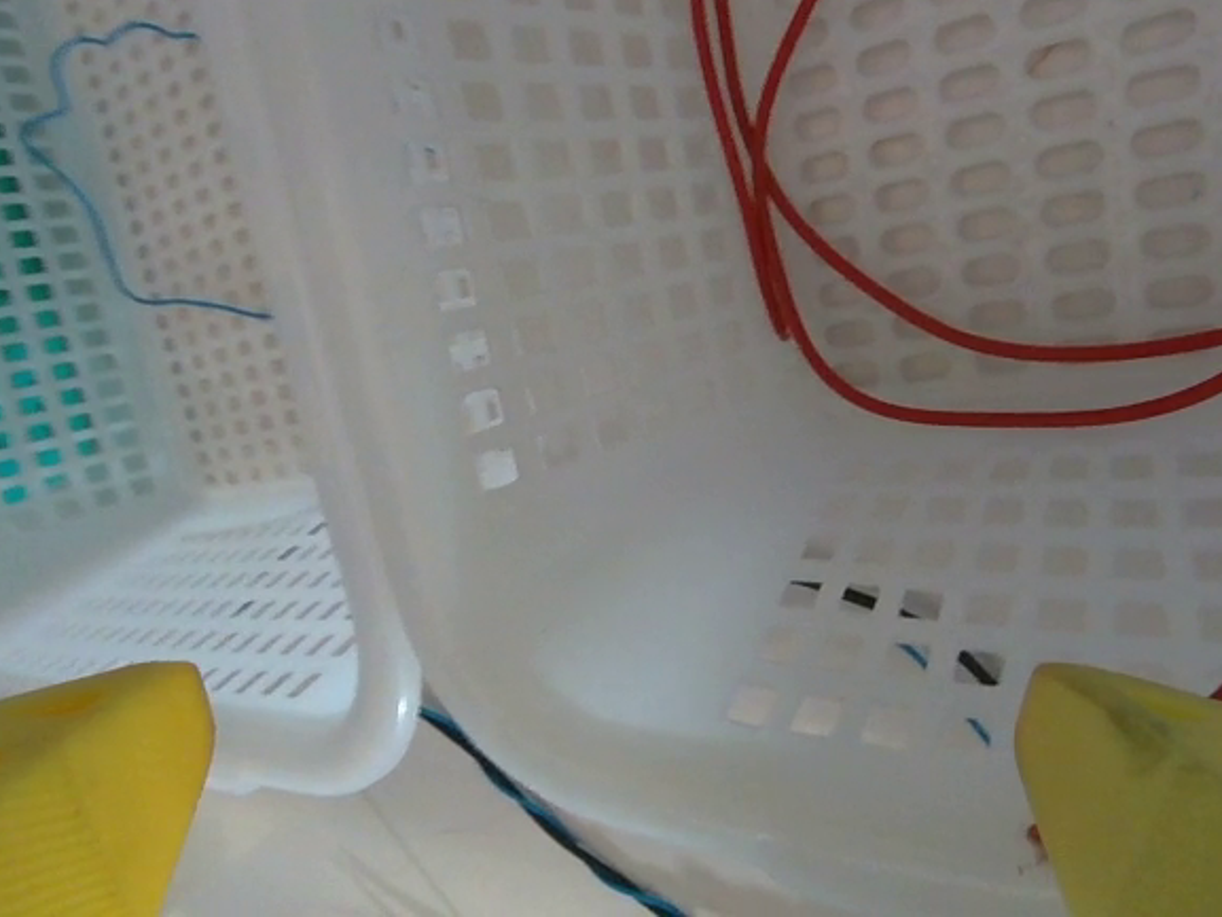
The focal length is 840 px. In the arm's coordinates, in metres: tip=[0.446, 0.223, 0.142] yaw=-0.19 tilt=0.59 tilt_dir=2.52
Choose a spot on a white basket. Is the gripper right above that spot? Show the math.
White basket: pixel (126, 505)
Where the gripper would land: (879, 453)
Error right in the picture ~ -0.286 m
Error up in the picture ~ -0.060 m
Picture right, in the arm's axes = (cos(yaw), sin(yaw)) = (cos(-0.19), sin(-0.19)) = (0.982, -0.189)
Picture up, in the arm's axes = (-sin(yaw), cos(yaw)) = (0.189, 0.982)
Move = error right * picture right + error up * picture up = -0.286 * (0.982, -0.189) + (-0.060) * (0.189, 0.982) = (-0.292, -0.005) m
New position = tip + move = (0.446, 0.223) + (-0.292, -0.005) = (0.154, 0.218) m
Length of the move = sqrt((-0.292)**2 + (-0.005)**2) = 0.292 m
Lined up (within 0.02 m)? 0.292 >= 0.02, so no
